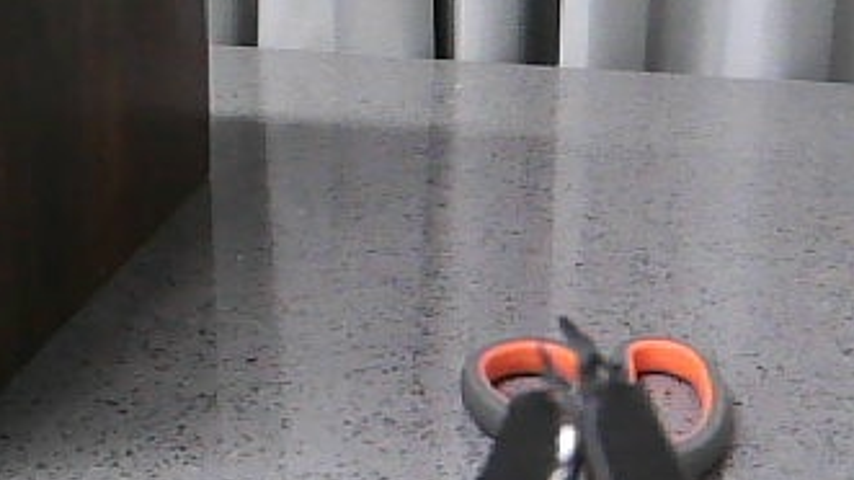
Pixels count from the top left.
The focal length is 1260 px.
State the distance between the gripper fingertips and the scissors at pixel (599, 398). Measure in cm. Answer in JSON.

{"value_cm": 1.0}

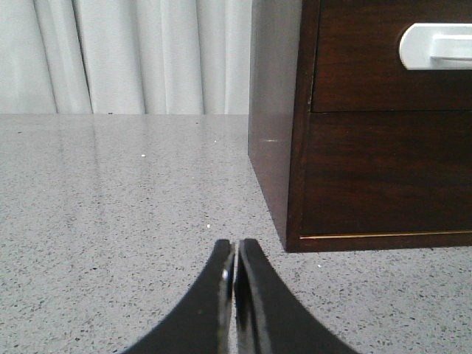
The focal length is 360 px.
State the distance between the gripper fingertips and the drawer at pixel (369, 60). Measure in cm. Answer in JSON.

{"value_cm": 19.0}

